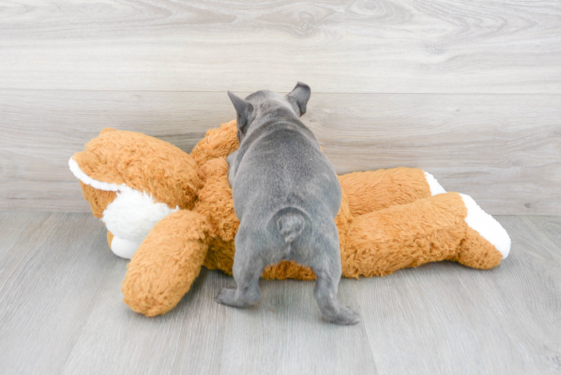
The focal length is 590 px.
the plush toy distance from lens	87.4 cm
less depth (the gray puppy at column 283, row 200 vs the point at column 533, row 135)	the gray puppy at column 283, row 200
measured distance the plush toy at column 206, row 224 to the point at column 516, row 202	61.0 cm
depth to the point at column 67, row 8	96.4 cm
the point at column 516, row 202 distance from viewpoint	111.7 cm
the point at column 479, row 218 depth	91.7 cm
measured distance the point at column 533, row 135 to the gray puppy at column 283, row 200	55.1 cm
